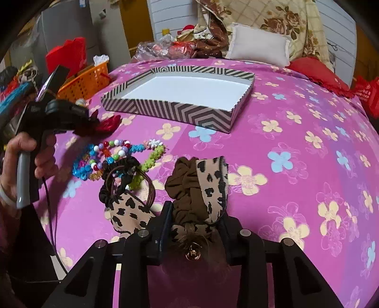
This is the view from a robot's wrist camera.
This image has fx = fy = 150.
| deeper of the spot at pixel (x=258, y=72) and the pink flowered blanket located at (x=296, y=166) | the spot at pixel (x=258, y=72) |
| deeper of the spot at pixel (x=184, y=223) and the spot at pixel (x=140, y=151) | the spot at pixel (x=140, y=151) |
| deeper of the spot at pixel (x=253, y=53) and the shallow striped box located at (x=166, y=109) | the spot at pixel (x=253, y=53) |
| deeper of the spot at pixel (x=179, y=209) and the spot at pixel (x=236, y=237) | the spot at pixel (x=179, y=209) |
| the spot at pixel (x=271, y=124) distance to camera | 20.6 cm |
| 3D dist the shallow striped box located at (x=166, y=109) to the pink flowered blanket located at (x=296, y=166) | 20.6 cm |
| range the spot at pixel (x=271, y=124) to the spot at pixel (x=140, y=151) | 20.8 cm |
